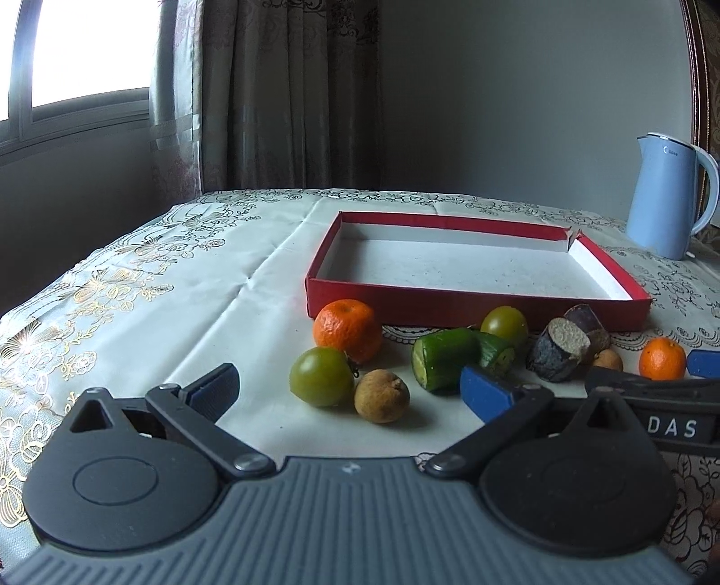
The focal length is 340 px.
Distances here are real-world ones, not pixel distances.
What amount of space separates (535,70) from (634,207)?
0.734 metres

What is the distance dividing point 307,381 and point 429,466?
0.116 m

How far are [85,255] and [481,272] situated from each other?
84.3 cm

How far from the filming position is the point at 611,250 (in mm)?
423

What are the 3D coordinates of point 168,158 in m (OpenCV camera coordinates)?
(-0.444, -0.310, 0.691)

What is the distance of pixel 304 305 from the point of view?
0.273 m

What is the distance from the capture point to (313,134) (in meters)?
0.957

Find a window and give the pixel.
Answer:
(86, 50)

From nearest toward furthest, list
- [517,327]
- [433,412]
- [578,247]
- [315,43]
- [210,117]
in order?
[433,412] < [517,327] < [578,247] < [210,117] < [315,43]

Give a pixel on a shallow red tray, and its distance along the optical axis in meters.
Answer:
(473, 311), 0.234 meters

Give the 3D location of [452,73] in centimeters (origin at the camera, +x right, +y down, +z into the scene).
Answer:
(38.8, -80.8, 105.1)

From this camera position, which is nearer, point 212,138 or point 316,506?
point 316,506

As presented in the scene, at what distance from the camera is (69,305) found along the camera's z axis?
258mm

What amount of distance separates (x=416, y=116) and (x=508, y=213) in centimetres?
82.9

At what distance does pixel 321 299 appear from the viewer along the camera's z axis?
0.246 meters

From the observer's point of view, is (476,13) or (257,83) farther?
(476,13)

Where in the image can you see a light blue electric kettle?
(666, 198)

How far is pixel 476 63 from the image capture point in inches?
38.88

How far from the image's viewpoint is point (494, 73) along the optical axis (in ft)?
3.176

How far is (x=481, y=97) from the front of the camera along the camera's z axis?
1.032m
